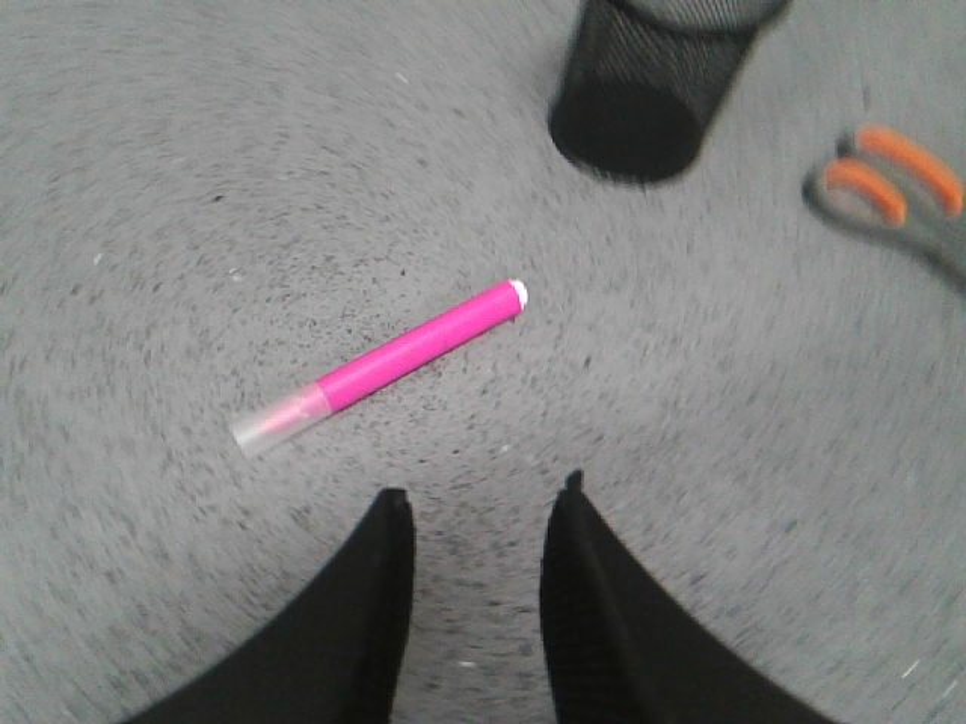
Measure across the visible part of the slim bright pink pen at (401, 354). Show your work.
Actual span ≈ 13.2 cm
Endpoints: (237, 442), (524, 290)
Span in the image = √((524 - 237)² + (442 - 290)²) = 325 px
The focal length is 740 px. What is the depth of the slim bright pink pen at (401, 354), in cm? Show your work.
Distance = focal length · actual span / span in the image = 740 · 13.2 / 325 = 30.1 cm
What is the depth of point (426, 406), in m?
0.30
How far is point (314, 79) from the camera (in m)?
0.40
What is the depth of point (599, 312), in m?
0.34
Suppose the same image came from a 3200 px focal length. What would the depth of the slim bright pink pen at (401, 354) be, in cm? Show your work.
Distance = focal length · actual span / span in the image = 3200 · 13.2 / 325 = 130.0 cm
